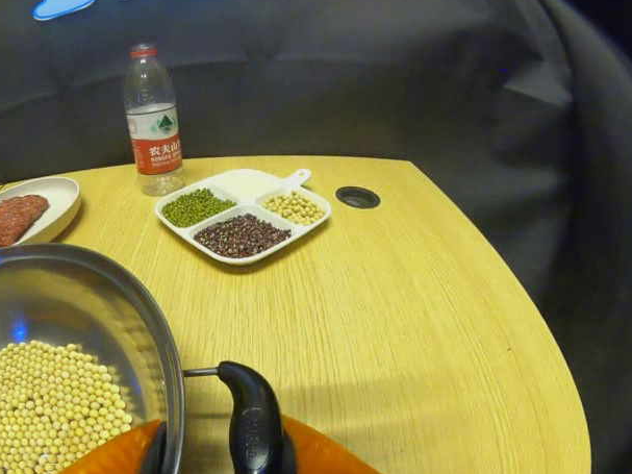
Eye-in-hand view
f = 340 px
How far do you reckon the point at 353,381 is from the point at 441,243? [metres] approx. 0.218m
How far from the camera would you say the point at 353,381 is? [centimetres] approx. 20.0cm
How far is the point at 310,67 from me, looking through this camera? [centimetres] approx. 45.1cm
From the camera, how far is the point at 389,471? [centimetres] approx. 14.6cm
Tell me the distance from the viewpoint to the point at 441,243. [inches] approx. 14.0in
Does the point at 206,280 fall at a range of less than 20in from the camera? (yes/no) yes
